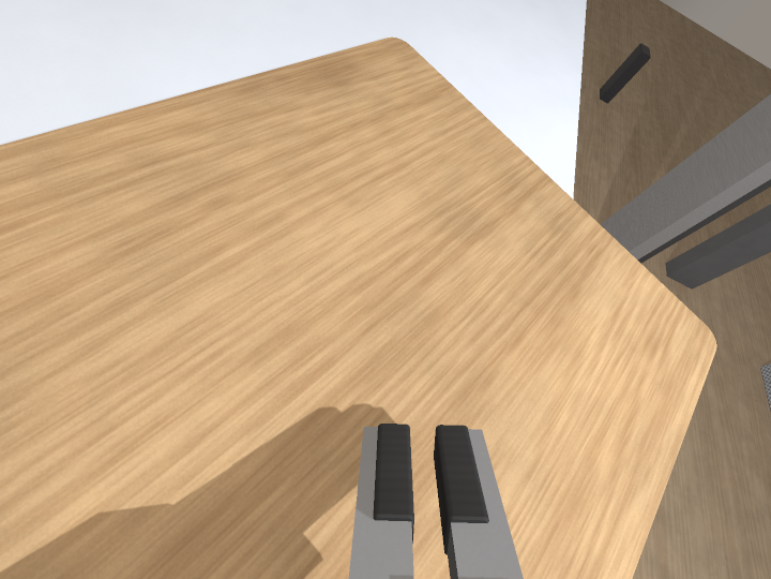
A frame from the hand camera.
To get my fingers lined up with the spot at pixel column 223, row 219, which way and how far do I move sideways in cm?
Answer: left by 7.4 cm
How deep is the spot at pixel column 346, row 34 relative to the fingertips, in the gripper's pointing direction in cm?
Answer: 18.1 cm
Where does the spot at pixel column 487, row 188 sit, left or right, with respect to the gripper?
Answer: right
